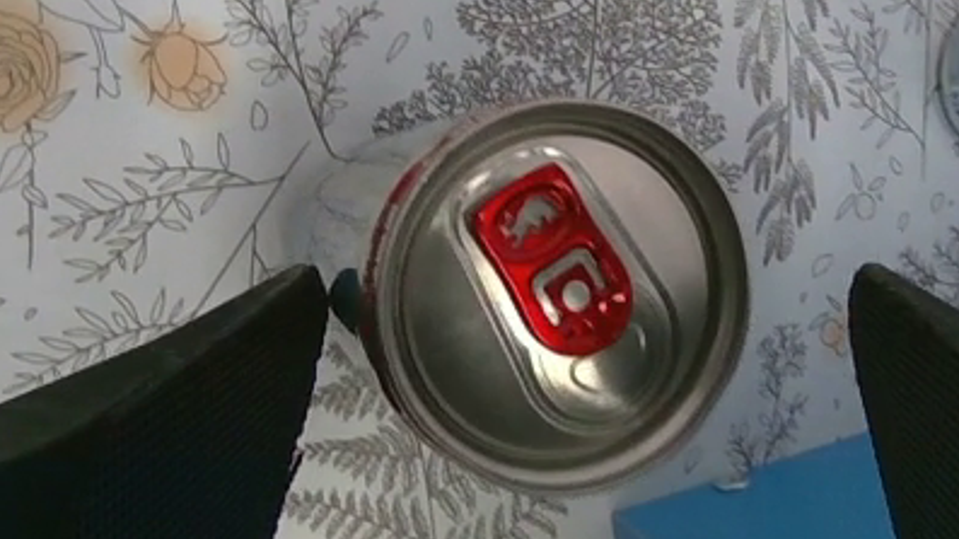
**Question:** State the distance between the gripper fingertips and the can located at (551, 254). Tell me briefly.
**Answer:** approx 1.1 inches

